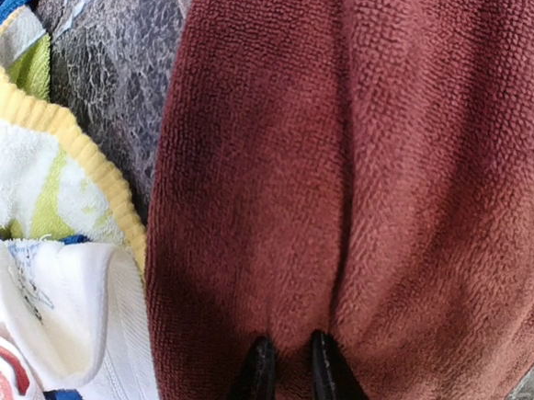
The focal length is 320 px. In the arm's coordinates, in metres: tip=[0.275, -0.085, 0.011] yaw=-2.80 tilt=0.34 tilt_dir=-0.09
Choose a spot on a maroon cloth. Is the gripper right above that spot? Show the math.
Maroon cloth: pixel (372, 175)
Going straight down, the gripper lands at: (293, 347)
Offset right in the picture: about 0.020 m
Offset up in the picture: about 0.059 m
Picture right, in the arm's axes = (cos(yaw), sin(yaw)) = (cos(-2.80), sin(-2.80)) = (-0.942, -0.335)
Picture up, in the arm's axes = (-sin(yaw), cos(yaw)) = (0.335, -0.942)
Move = offset right * picture right + offset up * picture up = 0.020 * (-0.942, -0.335) + 0.059 * (0.335, -0.942) = (0.001, -0.062) m
Target = tip + move = (0.275, -0.085) + (0.001, -0.062) = (0.276, -0.147) m
Distance to move = sqrt(0.001^2 + (-0.062)^2) = 0.062 m
Lined up (within 0.02 m)? 0.062 >= 0.02, so no
